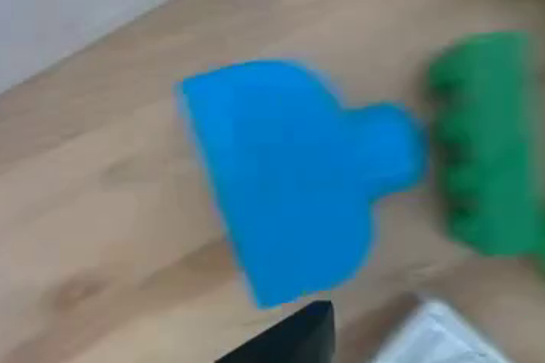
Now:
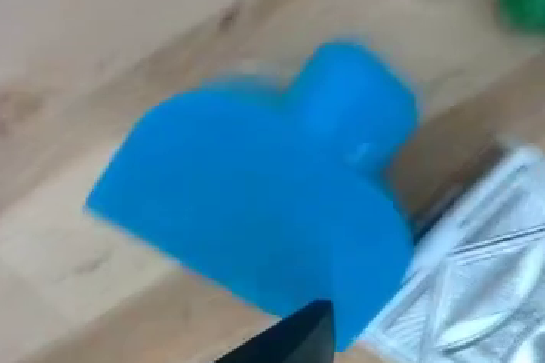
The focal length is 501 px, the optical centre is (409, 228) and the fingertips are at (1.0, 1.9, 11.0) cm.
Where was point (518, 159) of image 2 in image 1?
[433, 308]
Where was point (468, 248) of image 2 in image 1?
out of view
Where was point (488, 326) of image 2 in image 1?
out of view
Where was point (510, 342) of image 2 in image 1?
out of view
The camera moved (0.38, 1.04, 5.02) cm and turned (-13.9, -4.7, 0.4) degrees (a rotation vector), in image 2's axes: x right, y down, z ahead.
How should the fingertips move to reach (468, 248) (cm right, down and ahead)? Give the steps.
Same point in image 1: out of view, so can't triangulate
Depth by eye ≈ 14.0 cm
Right of the camera = (x - centre x) · depth / focal length = (468 - 409) · 14.0 / 501 = 1.6 cm
Down from the camera = (y - centre y) · depth / focal length = (248 - 228) · 14.0 / 501 = 0.6 cm
From the fingertips = (right, down, depth) - fingertips = (1.6, 0.6, 14.0) - (1.0, 1.9, 11.0) = (0.6, -1.3, 3.0) cm
Between the fingers? no
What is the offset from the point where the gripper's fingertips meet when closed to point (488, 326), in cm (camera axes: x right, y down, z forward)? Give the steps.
Same point in image 1: out of view, so can't triangulate
Depth by eye ≈ 15.6 cm
Right of the camera = (x - centre x) · depth / focal length = (488 - 409) · 15.6 / 501 = 2.5 cm
Down from the camera = (y - centre y) · depth / focal length = (326 - 228) · 15.6 / 501 = 3.1 cm
From the fingertips = (right, down, depth) - fingertips = (2.5, 3.1, 15.6) - (1.0, 1.9, 11.0) = (1.5, 1.2, 4.6) cm
Between the fingers? no
